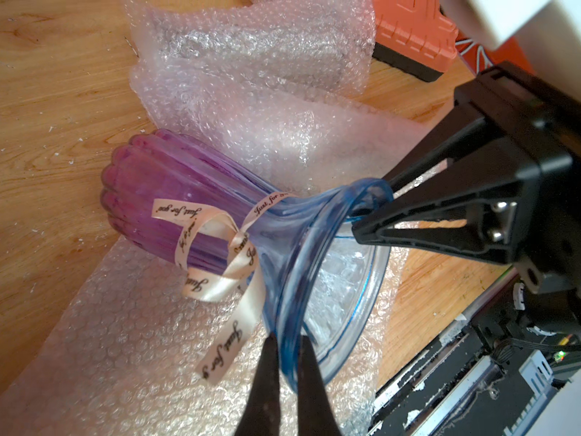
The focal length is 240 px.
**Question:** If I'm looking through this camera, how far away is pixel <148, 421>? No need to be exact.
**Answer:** The z-distance from the camera to pixel <148, 421> is 22 cm.

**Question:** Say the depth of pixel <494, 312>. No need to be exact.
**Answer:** Pixel <494, 312> sits 32 cm from the camera.

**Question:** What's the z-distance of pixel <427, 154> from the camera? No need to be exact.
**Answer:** The camera sees pixel <427, 154> at a depth of 12 cm.

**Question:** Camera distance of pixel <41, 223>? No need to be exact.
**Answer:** The distance from the camera to pixel <41, 223> is 24 cm.

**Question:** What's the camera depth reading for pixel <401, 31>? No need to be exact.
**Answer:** Relative to the camera, pixel <401, 31> sits at a depth of 37 cm.

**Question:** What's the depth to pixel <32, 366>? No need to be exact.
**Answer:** In camera coordinates, pixel <32, 366> has a depth of 21 cm.

